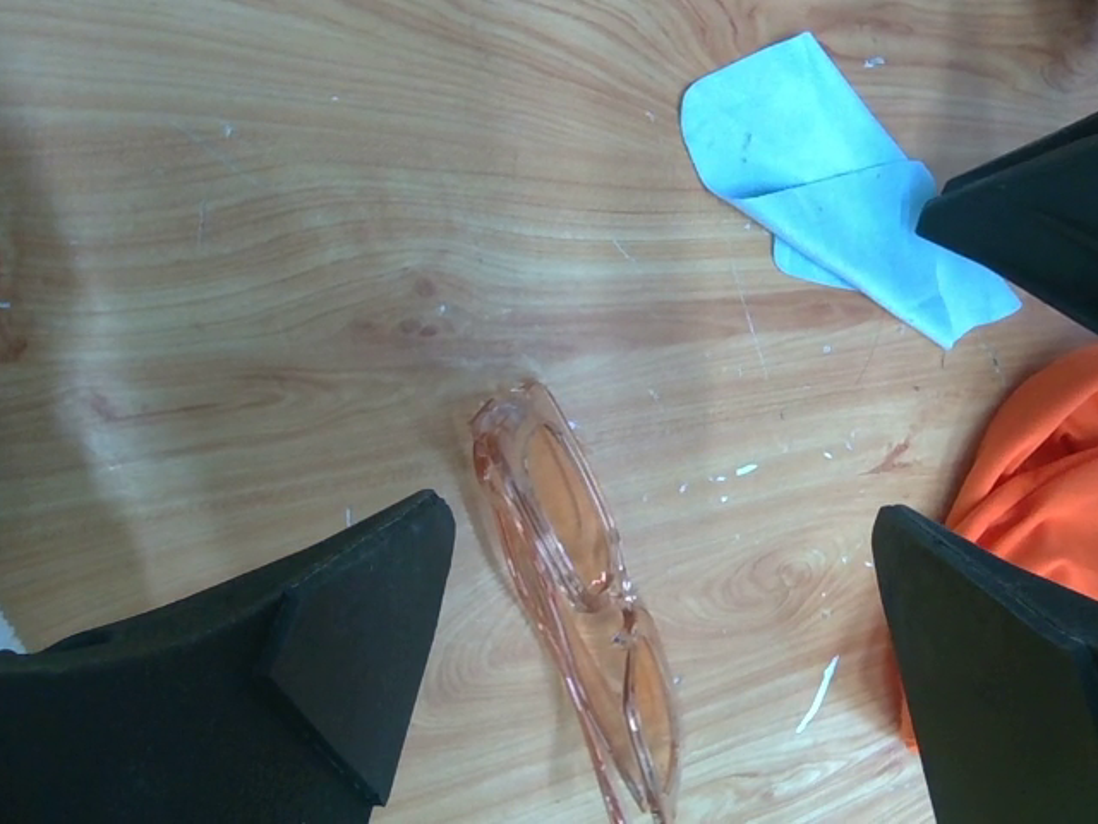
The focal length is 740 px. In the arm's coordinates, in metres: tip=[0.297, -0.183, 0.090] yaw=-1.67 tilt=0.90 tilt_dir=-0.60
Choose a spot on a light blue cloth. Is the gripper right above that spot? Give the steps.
Light blue cloth: pixel (796, 155)
Going straight down, the gripper lands at: (549, 465)
Offset right in the picture: about 0.096 m
Offset up in the picture: about 0.097 m
Picture right, in the arm's axes = (cos(yaw), sin(yaw)) = (cos(-1.67), sin(-1.67)) = (-0.099, -0.995)
Picture up, in the arm's axes = (-sin(yaw), cos(yaw)) = (0.995, -0.099)
Move = offset right * picture right + offset up * picture up = 0.096 * (-0.099, -0.995) + 0.097 * (0.995, -0.099) = (0.087, -0.105) m
Target = tip + move = (0.297, -0.183) + (0.087, -0.105) = (0.384, -0.288) m
Length of the move = sqrt(0.087^2 + (-0.105)^2) = 0.136 m
Lined up (within 0.02 m)? 0.136 >= 0.02, so no
